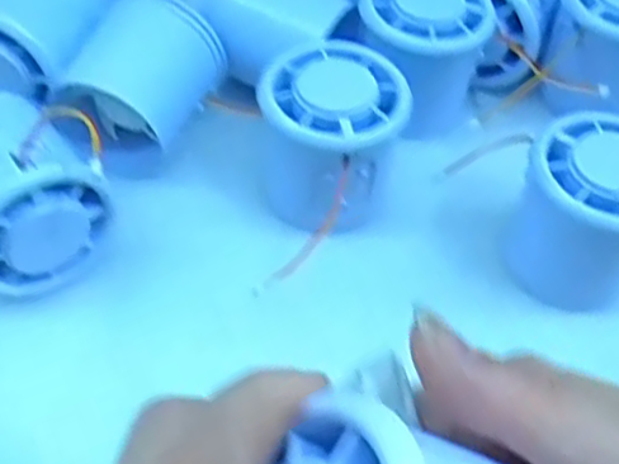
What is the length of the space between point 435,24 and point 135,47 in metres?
0.123

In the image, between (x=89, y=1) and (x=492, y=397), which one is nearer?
(x=492, y=397)

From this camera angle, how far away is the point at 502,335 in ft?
1.079

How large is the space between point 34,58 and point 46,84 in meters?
0.011

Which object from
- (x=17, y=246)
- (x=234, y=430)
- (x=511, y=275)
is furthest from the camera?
(x=511, y=275)

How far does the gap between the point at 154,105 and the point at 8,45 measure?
0.061m

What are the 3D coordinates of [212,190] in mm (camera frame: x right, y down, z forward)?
(-40, -17, 340)

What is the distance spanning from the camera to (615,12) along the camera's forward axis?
35.1cm

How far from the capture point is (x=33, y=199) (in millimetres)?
277

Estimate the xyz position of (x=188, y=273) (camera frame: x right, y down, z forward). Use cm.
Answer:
(-4.7, 1.6, 32.1)

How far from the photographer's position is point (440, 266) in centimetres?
33.2

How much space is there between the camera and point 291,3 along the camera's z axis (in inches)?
13.70

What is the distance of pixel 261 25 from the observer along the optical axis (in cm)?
34.5

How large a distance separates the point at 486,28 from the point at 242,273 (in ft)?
0.476

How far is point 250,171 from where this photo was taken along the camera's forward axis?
344 mm

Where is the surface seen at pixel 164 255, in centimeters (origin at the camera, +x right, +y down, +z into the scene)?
(-5.7, 0.9, 32.5)

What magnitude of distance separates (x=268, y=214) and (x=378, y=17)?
0.093 m

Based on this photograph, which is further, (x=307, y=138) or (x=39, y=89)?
(x=39, y=89)

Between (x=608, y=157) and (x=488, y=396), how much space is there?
0.560 feet

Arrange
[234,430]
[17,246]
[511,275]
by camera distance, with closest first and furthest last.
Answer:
[234,430] < [17,246] < [511,275]

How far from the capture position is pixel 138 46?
0.337 meters

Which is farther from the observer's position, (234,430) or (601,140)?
(601,140)

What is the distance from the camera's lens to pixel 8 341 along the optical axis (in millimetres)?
300
